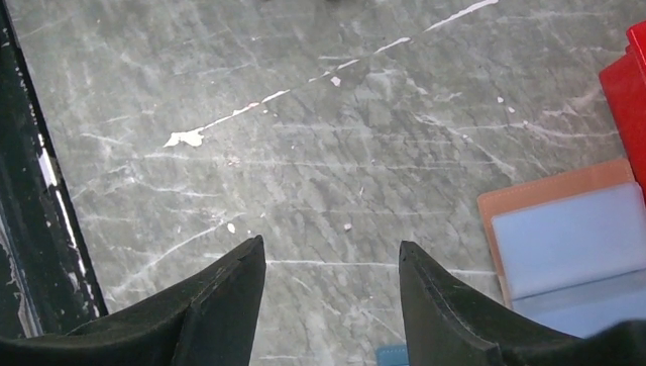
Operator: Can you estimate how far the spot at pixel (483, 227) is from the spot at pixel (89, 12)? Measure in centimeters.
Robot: 37.5 centimeters
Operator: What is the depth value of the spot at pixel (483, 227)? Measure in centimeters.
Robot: 31.1 centimeters
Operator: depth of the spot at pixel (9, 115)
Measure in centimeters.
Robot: 40.8 centimeters
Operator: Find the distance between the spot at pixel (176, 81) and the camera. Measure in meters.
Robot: 0.371 meters
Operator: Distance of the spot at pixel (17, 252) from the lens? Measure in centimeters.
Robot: 40.2 centimeters
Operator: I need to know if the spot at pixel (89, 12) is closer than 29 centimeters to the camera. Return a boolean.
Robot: false
